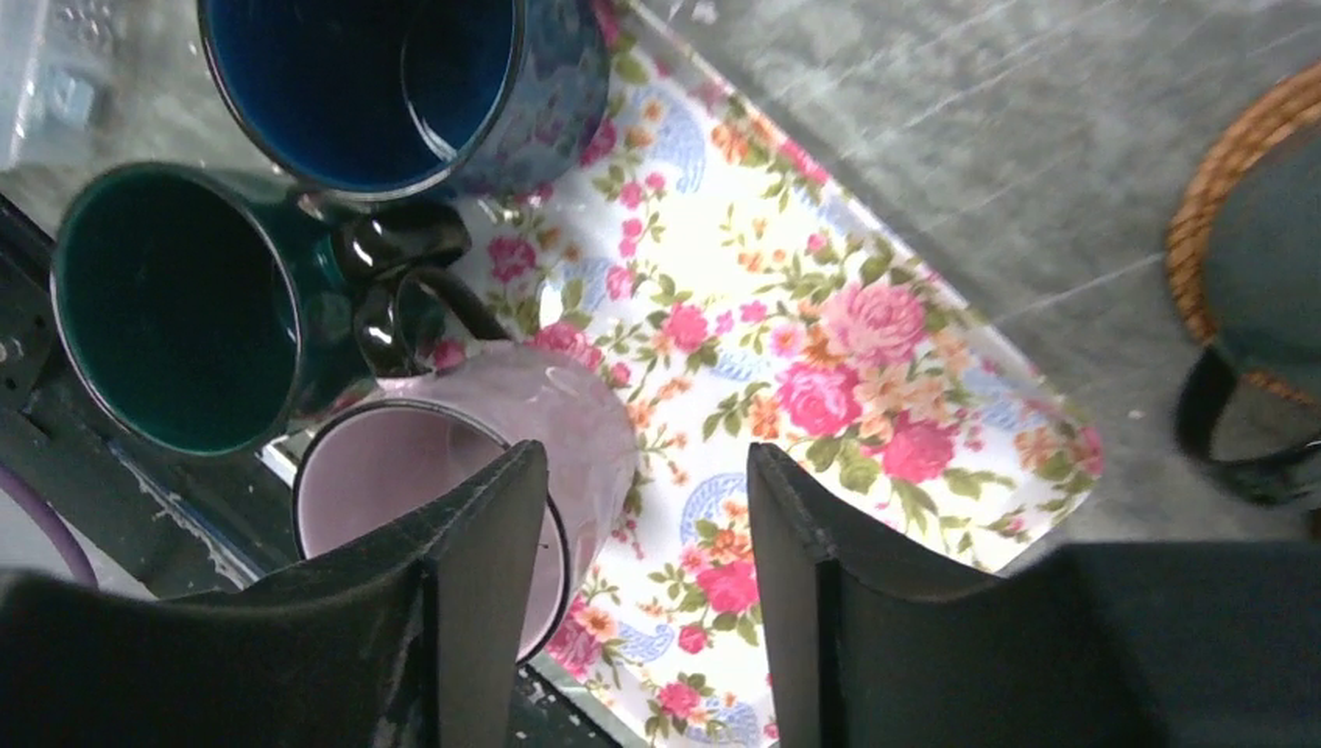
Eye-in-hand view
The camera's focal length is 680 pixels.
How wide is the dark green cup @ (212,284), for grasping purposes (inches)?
4.4 inches

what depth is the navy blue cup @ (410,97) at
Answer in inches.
9.6 inches

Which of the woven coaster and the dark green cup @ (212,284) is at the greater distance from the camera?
the dark green cup

